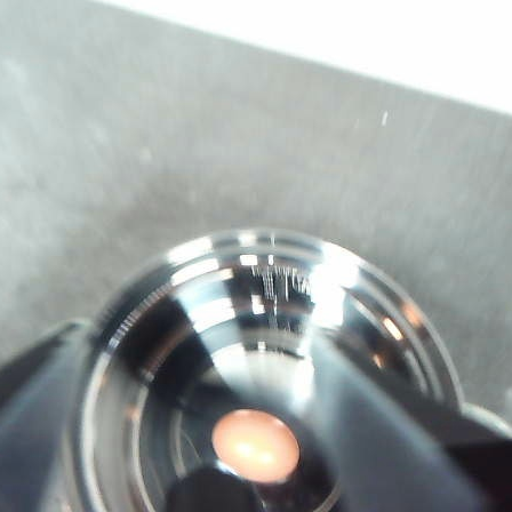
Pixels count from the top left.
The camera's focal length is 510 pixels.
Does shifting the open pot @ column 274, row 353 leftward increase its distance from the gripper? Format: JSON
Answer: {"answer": false}
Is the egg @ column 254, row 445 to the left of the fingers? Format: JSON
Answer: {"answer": false}
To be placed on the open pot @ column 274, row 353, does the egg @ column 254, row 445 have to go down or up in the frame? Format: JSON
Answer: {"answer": "up"}
